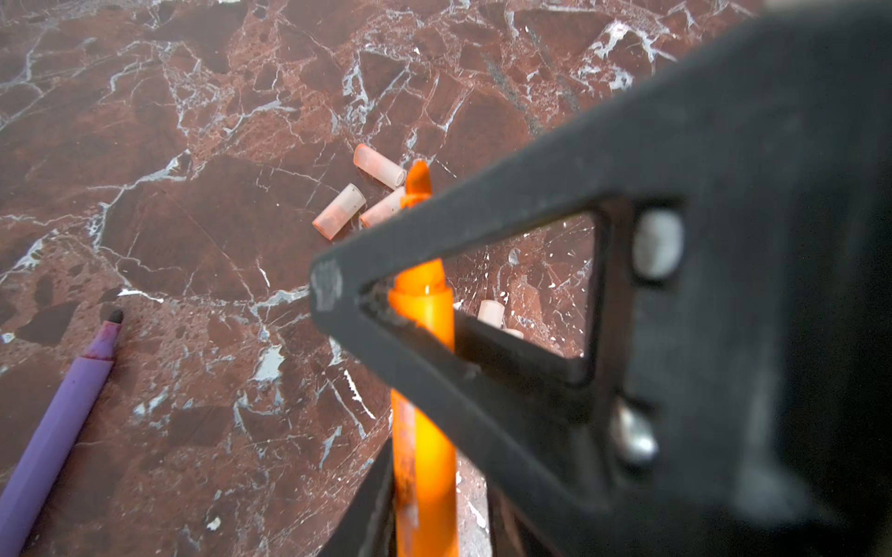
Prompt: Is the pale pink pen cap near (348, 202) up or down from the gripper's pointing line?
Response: You'd move up.

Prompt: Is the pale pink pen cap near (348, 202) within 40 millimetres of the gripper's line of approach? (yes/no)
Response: No.

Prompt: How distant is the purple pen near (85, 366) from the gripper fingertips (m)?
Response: Something like 0.207 metres.

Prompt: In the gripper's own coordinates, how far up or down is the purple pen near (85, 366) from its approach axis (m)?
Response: You'd move 0.028 metres down.

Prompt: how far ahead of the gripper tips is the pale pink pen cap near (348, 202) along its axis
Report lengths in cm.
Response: I'd say 14.6 centimetres.

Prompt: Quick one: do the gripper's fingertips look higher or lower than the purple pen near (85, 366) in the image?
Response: In the image, the gripper's fingertips appear lower than the purple pen near (85, 366).

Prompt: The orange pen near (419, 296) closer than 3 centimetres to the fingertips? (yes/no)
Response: No.

